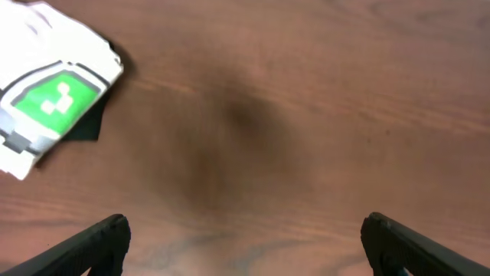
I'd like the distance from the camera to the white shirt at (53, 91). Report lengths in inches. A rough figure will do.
10 inches

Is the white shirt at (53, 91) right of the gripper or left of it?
Left

